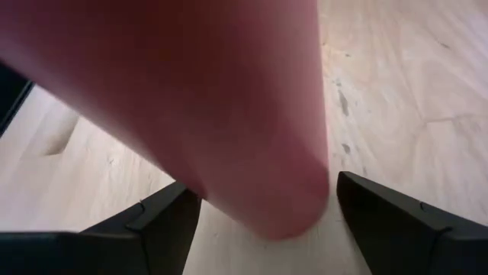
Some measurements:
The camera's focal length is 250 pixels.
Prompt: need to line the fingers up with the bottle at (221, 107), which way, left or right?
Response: left

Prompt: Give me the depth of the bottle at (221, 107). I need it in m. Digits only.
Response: 0.047

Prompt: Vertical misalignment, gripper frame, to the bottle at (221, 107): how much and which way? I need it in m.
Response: 0.045 up

